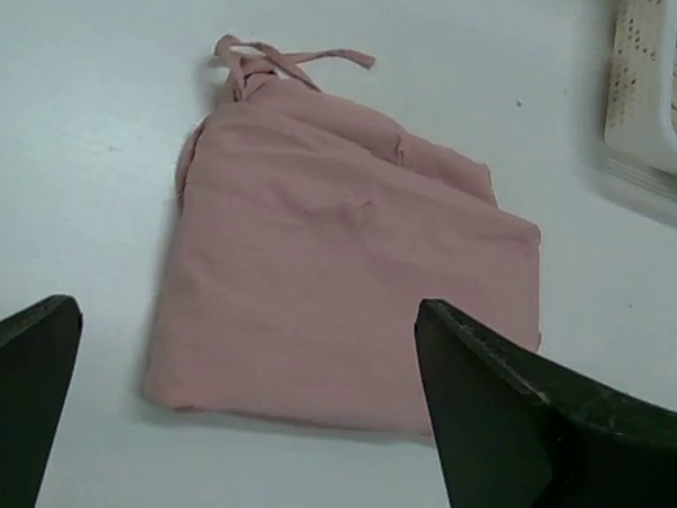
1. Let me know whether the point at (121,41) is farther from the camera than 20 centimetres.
Yes.
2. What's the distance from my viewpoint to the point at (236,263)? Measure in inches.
Depth: 19.1 inches.
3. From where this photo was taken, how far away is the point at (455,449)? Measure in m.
It's roughly 0.125 metres from the lens.
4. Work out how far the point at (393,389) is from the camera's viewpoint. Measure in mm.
Its depth is about 544 millimetres.
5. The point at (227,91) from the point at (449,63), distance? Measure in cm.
Best guess: 24.8 centimetres.
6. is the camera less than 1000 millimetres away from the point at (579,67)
Yes.
